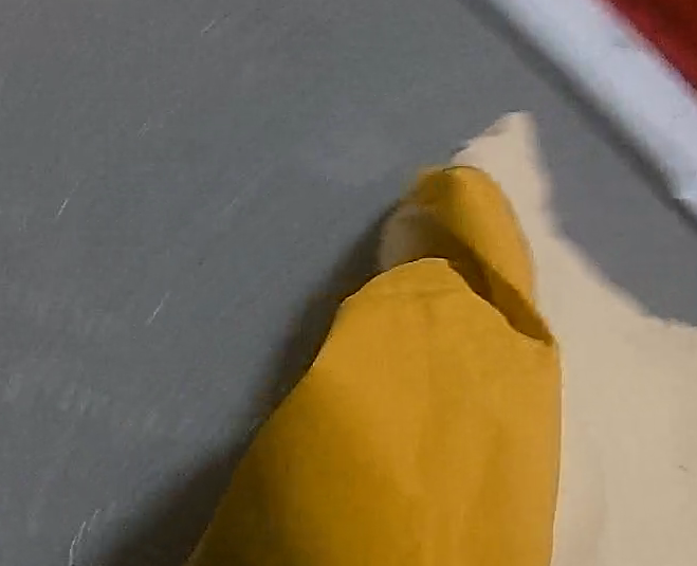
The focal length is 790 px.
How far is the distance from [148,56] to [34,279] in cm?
15.5

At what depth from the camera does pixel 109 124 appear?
34.7 cm

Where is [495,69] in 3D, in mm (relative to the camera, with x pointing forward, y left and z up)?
(615, -112, 173)

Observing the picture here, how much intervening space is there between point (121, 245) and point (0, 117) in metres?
0.081

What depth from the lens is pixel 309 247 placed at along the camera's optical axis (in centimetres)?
37.4

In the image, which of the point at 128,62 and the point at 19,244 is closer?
the point at 19,244

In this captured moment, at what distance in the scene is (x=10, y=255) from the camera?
280mm

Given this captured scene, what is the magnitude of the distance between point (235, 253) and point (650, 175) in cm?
47.8

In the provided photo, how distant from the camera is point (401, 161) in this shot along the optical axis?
46.1cm

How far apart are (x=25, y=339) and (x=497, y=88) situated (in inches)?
17.11

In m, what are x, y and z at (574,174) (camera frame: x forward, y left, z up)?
(0.591, -0.171, 0.086)

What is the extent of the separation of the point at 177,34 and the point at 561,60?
15.35 inches

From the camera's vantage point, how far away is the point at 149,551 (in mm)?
244

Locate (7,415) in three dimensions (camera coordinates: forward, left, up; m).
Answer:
(0.246, 0.115, -0.040)

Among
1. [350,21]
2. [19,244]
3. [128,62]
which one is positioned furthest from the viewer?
[350,21]

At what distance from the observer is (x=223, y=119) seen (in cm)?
39.3

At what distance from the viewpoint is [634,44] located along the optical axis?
2.620 feet

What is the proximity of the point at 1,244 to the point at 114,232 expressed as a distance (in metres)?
0.050

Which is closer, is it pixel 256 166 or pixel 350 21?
pixel 256 166

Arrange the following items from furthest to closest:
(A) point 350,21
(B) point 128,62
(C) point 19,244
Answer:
(A) point 350,21 > (B) point 128,62 > (C) point 19,244

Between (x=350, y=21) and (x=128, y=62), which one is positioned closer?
(x=128, y=62)

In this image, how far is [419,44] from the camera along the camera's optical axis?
56.3cm

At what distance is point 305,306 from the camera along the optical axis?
1.148 ft
